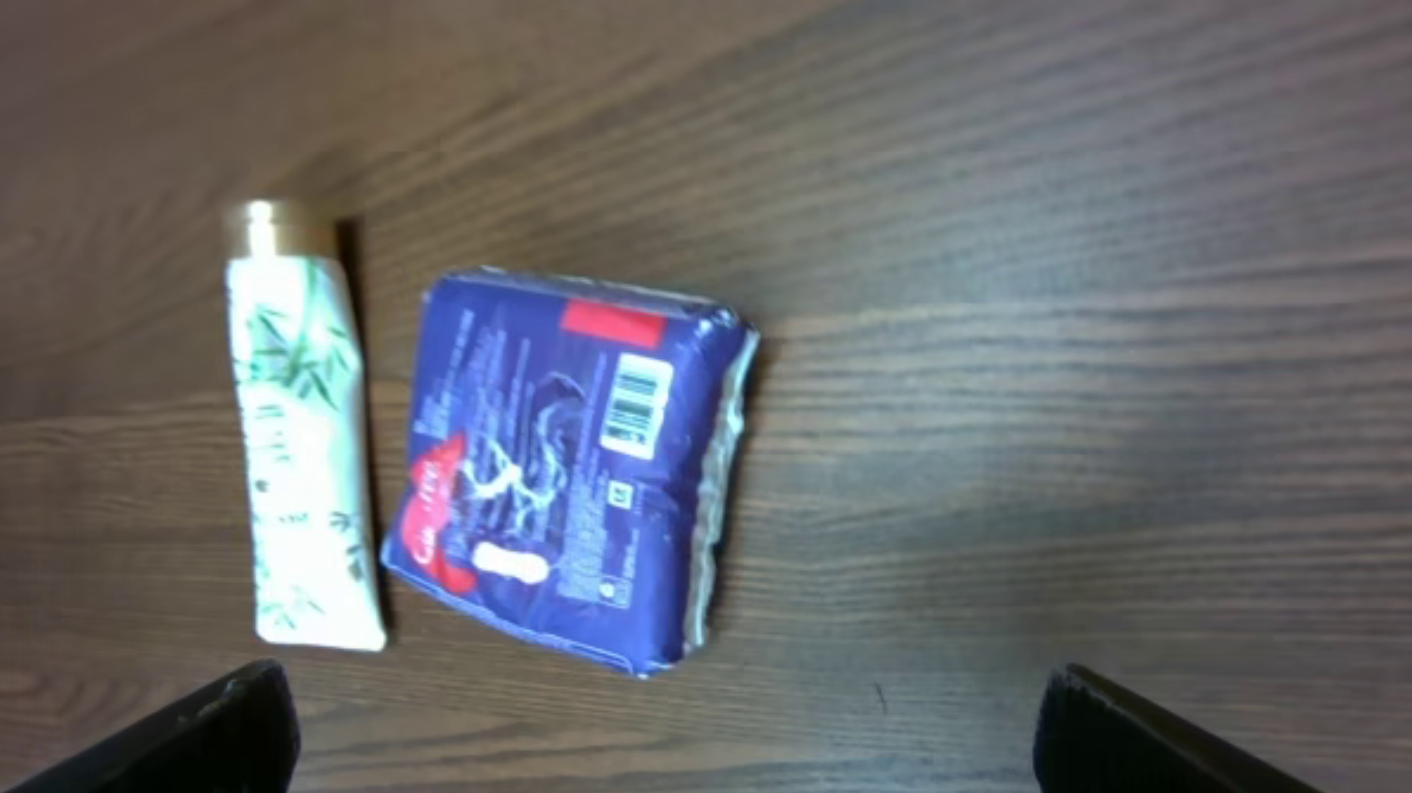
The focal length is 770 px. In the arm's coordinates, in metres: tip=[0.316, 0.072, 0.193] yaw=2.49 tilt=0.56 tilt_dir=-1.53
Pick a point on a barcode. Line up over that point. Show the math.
Barcode: pixel (645, 375)
Going straight down, the gripper lands at: (872, 515)
Error right in the picture ≈ -0.068 m
Error up in the picture ≈ 0.050 m
Picture right, in the arm's axes = (cos(yaw), sin(yaw)) = (cos(2.49), sin(2.49)) = (-0.795, 0.606)
Picture up, in the arm's axes = (-sin(yaw), cos(yaw)) = (-0.606, -0.795)
Move = error right · picture right + error up · picture up = -0.068 · (-0.795, 0.606) + 0.050 · (-0.606, -0.795) = (0.024, -0.081) m
Goal = tip + move = (0.316, 0.072) + (0.024, -0.081) = (0.340, -0.009) m
Distance to move = √(0.024² + (-0.081)²) = 0.084 m
Lined up before the move (within 0.02 m)? 0.084 ≥ 0.02, so no
